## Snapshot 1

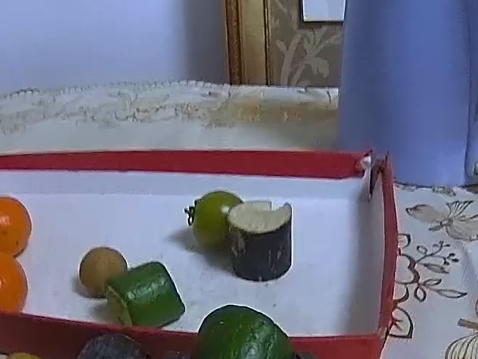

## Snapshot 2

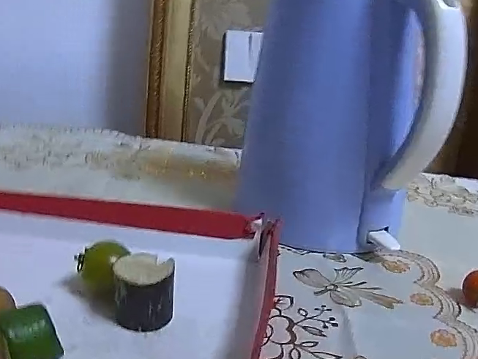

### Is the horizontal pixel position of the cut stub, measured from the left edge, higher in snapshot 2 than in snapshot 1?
No

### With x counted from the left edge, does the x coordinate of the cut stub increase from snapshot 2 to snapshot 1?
Yes

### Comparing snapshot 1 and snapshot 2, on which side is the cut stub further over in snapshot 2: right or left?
Left

